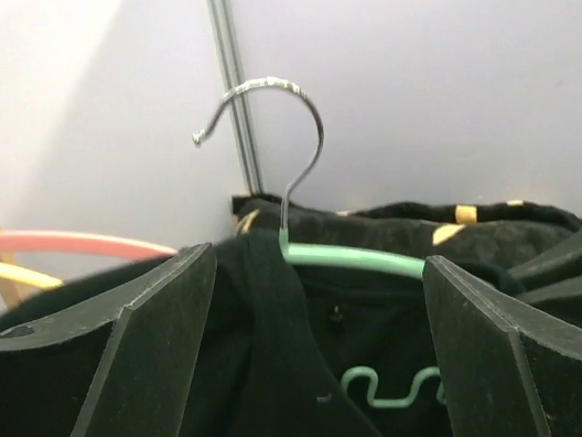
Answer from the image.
Input: How far does the spot at (128, 49) sit from the spot at (463, 73)? Measure in centimeters.
Output: 52.7 cm
Input: What's the depth to the spot at (39, 185)? Measure in centimeters.
Output: 60.5 cm
Input: Between the spot at (254, 420) and the spot at (493, 84), which is nearer the lens?
Output: The spot at (254, 420)
Input: Hey, which is nearer the camera, the spot at (486, 392) or the spot at (463, 73)?
Output: The spot at (486, 392)
Input: Is the spot at (128, 49) less than 30 cm out from the lens?
Output: No
Input: Report the depth value at the spot at (241, 153). Measure in centimeters.
Output: 91.4 cm
Input: Could you tell me how far apart the spot at (254, 420) and the spot at (39, 185) really are? Measure in centimeters.
Output: 52.8 cm
